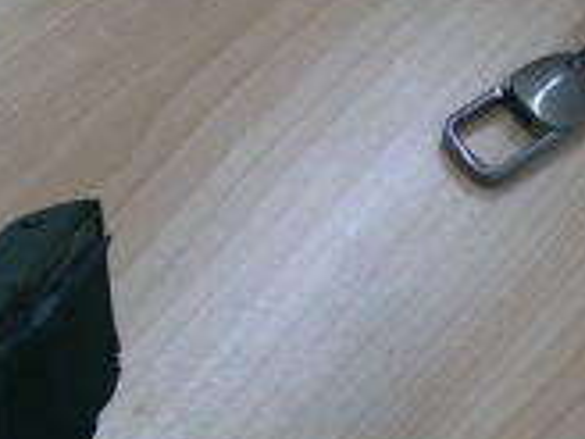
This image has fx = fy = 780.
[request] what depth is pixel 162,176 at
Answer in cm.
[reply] 19.1 cm
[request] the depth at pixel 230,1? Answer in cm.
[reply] 21.8 cm
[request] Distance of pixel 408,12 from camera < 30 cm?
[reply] yep
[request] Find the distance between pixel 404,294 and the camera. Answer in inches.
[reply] 6.9 in
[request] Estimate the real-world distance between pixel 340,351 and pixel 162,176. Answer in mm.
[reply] 62 mm
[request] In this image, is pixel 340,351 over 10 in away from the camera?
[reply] nope
